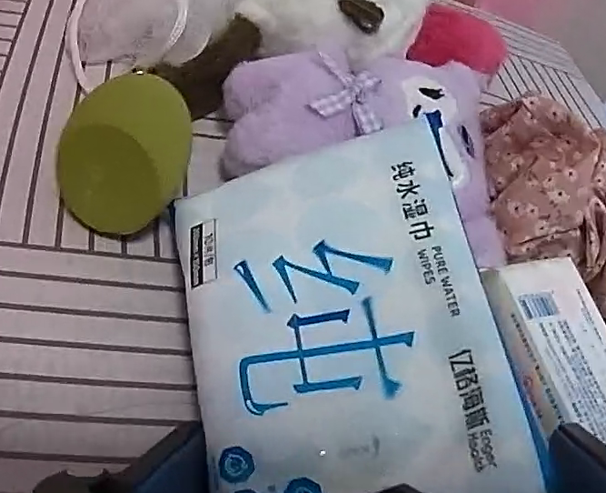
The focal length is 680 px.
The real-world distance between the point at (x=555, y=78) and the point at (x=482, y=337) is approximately 0.321m.
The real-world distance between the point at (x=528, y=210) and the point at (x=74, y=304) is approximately 0.156m.
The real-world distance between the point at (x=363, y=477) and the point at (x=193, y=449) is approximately 0.037m.
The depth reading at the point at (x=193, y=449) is 0.138m.
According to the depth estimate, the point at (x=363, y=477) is 0.134m from the camera.
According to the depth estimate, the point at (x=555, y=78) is 0.408m from the camera.
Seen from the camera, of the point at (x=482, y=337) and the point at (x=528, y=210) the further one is the point at (x=528, y=210).
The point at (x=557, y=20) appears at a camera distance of 0.697m.
